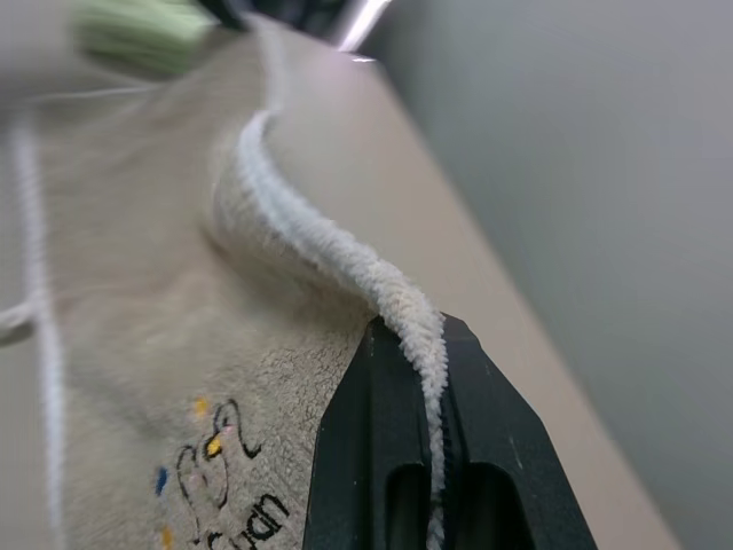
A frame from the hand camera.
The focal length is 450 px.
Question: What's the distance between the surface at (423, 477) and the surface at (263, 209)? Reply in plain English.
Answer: The direct distance between the surface at (423, 477) and the surface at (263, 209) works out to 7 centimeters.

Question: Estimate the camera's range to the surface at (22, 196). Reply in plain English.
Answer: The photo places the surface at (22, 196) at a depth of 29 centimeters.

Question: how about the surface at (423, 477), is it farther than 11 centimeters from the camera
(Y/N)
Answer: N.

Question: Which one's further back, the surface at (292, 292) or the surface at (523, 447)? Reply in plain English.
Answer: Given the surface at (292, 292) and the surface at (523, 447), the farther one from the lens is the surface at (292, 292).

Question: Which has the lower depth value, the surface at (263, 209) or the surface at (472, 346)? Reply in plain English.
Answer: Of the two, the surface at (263, 209) and the surface at (472, 346), the one nearest the camera is the surface at (472, 346).

